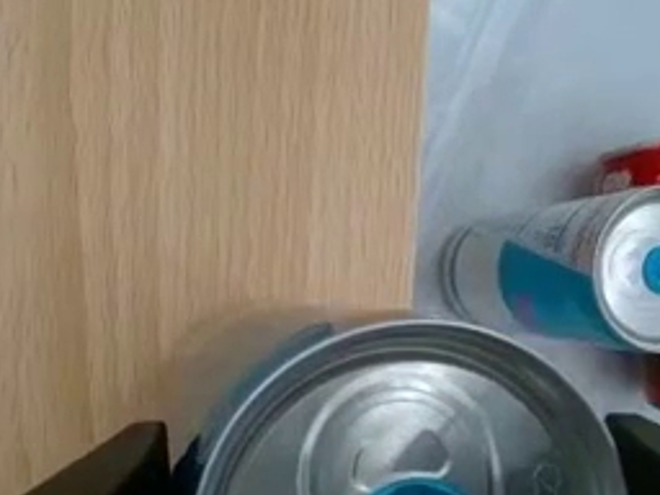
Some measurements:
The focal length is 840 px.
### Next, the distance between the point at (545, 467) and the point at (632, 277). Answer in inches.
7.1 inches

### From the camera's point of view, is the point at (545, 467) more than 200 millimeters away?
no

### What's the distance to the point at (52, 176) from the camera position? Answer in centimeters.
21.4 centimeters

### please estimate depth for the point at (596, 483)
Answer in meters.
0.097 meters

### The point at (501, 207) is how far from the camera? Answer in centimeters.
39.8 centimeters

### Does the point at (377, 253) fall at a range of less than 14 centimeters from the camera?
no

